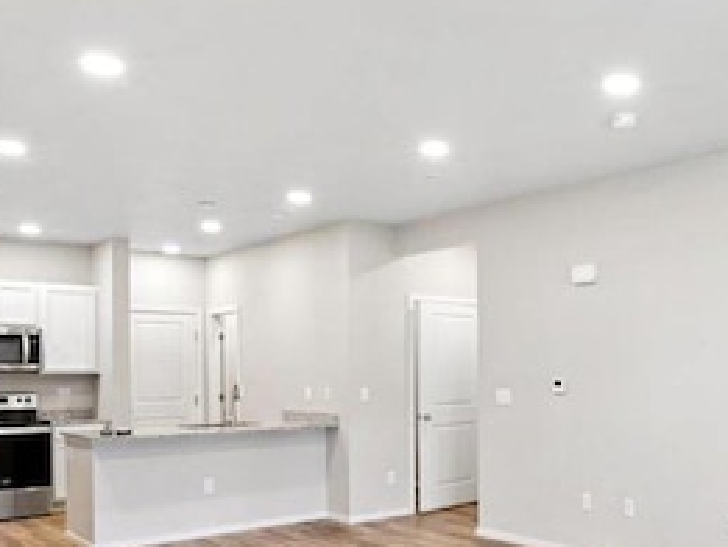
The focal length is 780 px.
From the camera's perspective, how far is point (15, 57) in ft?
12.6

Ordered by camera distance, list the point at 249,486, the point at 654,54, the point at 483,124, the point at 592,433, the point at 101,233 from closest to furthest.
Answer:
the point at 654,54
the point at 483,124
the point at 592,433
the point at 249,486
the point at 101,233

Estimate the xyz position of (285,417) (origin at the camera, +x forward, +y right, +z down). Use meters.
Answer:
(7.78, -0.71, 1.42)

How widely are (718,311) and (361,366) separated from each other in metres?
3.43

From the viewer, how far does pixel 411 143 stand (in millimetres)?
4798

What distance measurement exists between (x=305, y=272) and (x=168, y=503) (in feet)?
8.03

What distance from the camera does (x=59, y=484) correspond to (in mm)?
8132

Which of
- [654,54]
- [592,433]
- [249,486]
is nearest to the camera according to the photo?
[654,54]

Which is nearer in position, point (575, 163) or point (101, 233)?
point (575, 163)

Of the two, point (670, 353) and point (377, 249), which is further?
point (377, 249)

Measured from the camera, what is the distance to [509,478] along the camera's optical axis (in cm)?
585

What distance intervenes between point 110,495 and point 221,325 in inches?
127

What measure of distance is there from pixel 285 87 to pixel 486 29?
115cm

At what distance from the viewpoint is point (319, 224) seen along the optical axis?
7.43m

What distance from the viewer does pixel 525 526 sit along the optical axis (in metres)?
5.64

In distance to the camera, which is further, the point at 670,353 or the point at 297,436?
the point at 297,436

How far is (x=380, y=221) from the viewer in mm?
7190

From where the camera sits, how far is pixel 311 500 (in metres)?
7.10

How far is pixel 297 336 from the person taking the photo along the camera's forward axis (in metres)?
7.79

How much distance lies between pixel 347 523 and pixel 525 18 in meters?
4.87

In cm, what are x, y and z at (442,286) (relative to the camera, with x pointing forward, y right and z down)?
(773, 79, 14)

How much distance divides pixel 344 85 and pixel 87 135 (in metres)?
1.75

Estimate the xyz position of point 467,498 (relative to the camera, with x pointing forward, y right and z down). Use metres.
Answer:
(7.53, 1.02, 2.23)
